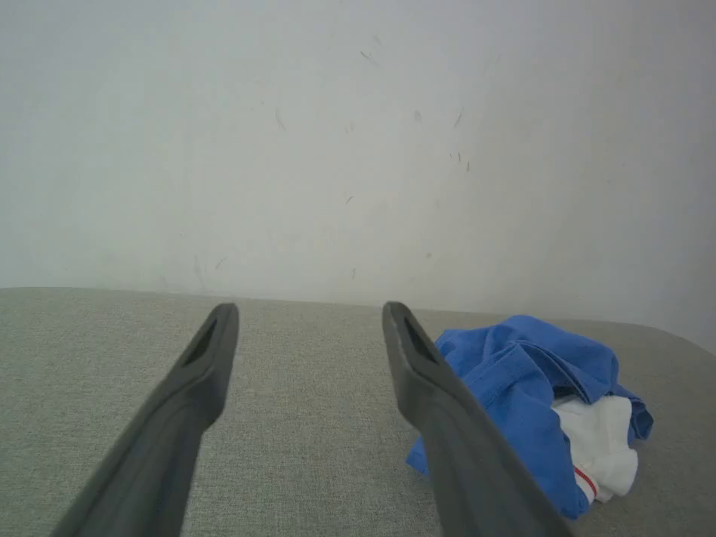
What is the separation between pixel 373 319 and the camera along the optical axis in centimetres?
48.3

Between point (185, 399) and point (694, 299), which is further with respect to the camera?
point (694, 299)

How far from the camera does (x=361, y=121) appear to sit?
0.550 m

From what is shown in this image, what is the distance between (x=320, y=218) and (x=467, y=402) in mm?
544

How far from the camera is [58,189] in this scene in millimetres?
511

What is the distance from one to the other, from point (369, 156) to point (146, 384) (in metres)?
0.431

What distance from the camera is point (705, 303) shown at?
32.48 inches

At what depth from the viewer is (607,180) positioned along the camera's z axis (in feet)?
2.165

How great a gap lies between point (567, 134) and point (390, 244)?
32.8 centimetres

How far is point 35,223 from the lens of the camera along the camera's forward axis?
524mm

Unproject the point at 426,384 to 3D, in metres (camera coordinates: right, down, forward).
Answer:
(0.014, 0.024, 0.079)

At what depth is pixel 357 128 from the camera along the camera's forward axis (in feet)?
1.817

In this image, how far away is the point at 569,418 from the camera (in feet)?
0.934

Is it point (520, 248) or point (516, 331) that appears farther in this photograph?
point (520, 248)

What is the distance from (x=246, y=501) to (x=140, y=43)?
545mm

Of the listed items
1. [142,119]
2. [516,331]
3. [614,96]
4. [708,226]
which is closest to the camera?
[516,331]

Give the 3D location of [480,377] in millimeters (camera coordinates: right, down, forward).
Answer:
(80, 72, 256)

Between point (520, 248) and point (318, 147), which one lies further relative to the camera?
point (520, 248)

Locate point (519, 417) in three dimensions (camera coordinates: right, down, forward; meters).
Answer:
(0.099, 0.092, 0.242)

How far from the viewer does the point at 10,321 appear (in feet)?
1.177

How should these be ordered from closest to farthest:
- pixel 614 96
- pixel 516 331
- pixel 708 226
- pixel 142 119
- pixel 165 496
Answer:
pixel 165 496
pixel 516 331
pixel 142 119
pixel 614 96
pixel 708 226

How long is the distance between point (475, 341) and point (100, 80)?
1.849 ft

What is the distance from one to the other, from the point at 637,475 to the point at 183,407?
37.9cm
